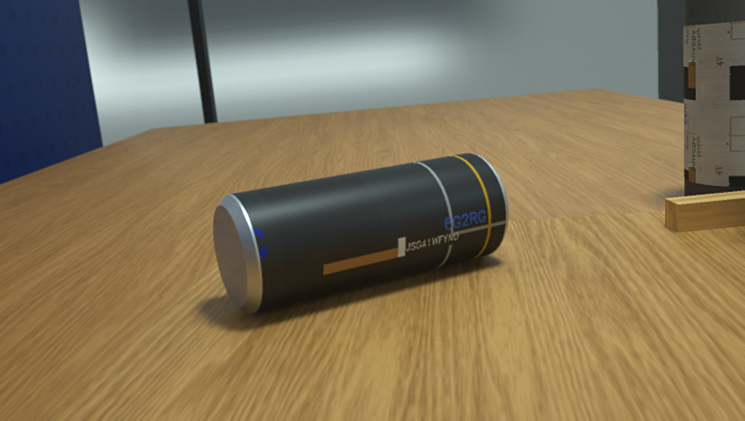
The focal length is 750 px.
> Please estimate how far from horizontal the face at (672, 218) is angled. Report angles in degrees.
90°.
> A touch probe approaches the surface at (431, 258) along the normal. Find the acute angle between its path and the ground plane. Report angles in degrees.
36°.
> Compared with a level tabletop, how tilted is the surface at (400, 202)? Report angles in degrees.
58°.
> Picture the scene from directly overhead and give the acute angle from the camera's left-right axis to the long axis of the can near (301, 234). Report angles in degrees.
28°.
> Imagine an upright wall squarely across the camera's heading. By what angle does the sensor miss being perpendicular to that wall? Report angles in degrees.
78°.
